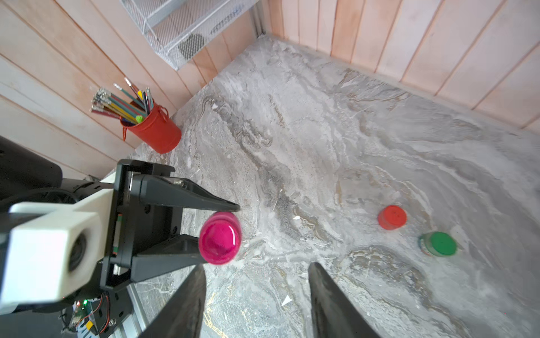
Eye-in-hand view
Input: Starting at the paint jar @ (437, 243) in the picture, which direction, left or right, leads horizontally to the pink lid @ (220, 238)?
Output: Left
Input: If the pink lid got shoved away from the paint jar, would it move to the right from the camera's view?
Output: No
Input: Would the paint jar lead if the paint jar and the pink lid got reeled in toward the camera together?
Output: No
